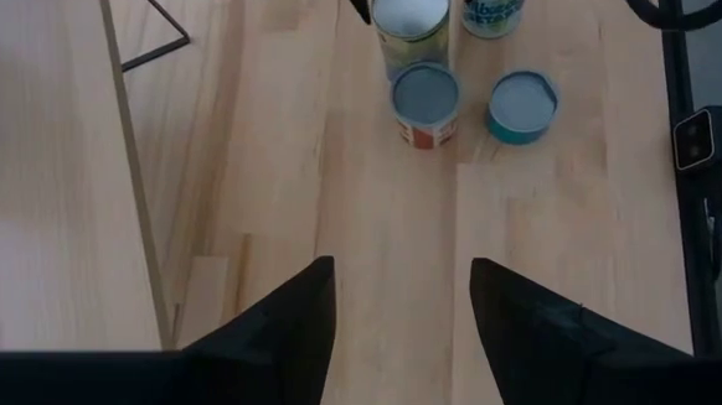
Can you tell how far the spot at (510,332) is from the camera? (Unit: m) Number only.
0.081

How far is the spot at (310,304) from me, looking through this camera? (Unit: m) Number only.
0.076

Find which of the spot at (625,88) and the spot at (659,313) lies farther from the camera.
spot at (625,88)

